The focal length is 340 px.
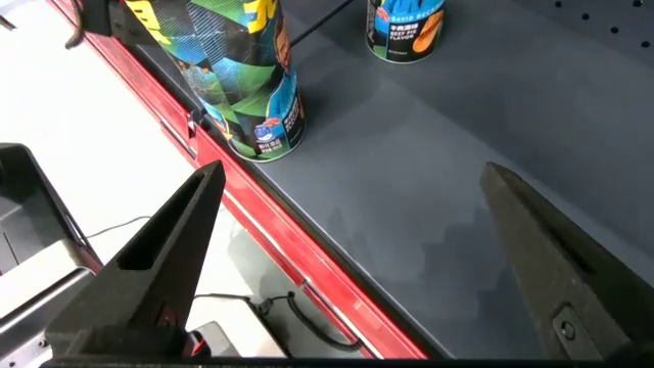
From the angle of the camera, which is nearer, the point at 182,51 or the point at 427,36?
the point at 182,51

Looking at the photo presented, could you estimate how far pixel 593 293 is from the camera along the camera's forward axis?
0.233ft

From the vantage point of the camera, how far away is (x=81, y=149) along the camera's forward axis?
1.418 metres

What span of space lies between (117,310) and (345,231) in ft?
0.579

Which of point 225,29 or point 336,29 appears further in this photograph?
point 336,29

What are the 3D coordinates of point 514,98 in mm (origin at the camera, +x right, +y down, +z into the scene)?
(151, -69, 267)

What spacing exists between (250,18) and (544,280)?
149 mm

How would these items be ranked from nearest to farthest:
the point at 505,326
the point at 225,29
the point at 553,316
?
the point at 553,316 < the point at 225,29 < the point at 505,326

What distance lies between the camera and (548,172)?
0.240 metres

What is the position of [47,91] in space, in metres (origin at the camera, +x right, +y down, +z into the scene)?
(-1.277, -0.431, 1.544)

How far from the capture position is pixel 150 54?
1.076 ft

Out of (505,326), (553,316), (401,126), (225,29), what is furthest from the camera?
(401,126)

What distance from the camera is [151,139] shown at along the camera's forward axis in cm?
140.7

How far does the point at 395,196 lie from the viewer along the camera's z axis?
0.243m

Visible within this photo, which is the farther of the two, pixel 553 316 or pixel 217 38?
pixel 217 38

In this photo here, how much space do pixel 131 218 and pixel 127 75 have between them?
1108mm

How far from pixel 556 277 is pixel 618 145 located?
23.1cm

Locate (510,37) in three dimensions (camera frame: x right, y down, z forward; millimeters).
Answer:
(161, -129, 292)

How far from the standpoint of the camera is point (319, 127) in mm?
274

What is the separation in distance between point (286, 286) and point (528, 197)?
1059 millimetres

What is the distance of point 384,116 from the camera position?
272 millimetres

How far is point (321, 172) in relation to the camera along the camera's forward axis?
0.841 ft

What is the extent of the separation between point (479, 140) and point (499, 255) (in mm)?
87
